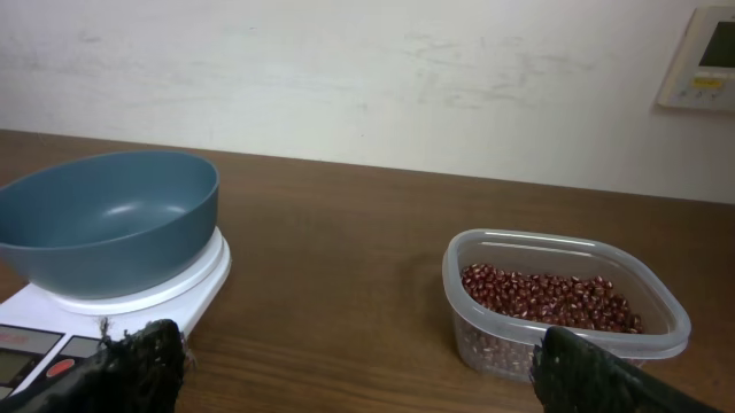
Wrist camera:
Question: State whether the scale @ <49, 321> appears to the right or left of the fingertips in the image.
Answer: left

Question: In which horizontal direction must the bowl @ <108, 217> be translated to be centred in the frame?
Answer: right

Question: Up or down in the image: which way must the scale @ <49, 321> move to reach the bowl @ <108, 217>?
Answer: up

